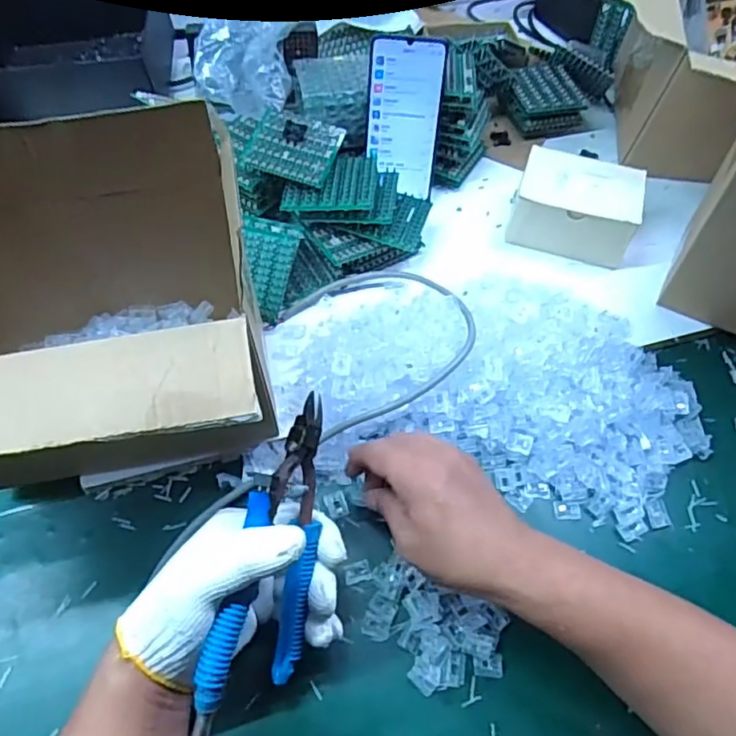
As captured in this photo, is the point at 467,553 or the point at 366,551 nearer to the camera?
the point at 467,553

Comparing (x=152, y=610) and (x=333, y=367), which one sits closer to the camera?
(x=152, y=610)

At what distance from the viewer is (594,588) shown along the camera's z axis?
1.265 feet

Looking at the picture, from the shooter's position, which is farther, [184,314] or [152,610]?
[184,314]

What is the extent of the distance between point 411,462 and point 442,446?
2.6 centimetres

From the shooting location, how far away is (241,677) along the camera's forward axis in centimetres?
42.4

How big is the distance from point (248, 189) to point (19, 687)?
0.44 m

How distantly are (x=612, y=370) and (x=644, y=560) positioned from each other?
0.526ft

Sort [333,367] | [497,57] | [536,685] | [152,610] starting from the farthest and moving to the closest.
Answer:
[497,57] → [333,367] → [536,685] → [152,610]

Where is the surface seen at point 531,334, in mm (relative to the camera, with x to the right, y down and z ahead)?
(144, -29, 539)

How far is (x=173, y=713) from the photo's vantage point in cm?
36.9

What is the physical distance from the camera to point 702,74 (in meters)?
0.57

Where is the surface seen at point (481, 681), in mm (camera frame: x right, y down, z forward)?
(81, 223, 436)

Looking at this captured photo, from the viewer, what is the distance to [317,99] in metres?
0.63

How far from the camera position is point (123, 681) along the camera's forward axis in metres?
0.35

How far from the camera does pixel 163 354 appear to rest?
0.36 meters

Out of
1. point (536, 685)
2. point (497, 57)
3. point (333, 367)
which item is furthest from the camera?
point (497, 57)

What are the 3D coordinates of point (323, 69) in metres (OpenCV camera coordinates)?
(-0.046, -0.311, 0.638)

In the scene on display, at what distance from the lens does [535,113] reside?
730mm

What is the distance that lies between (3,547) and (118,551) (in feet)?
0.28

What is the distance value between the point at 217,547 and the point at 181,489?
0.12 meters

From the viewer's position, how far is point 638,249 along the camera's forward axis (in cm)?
67.7

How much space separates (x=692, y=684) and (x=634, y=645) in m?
0.04
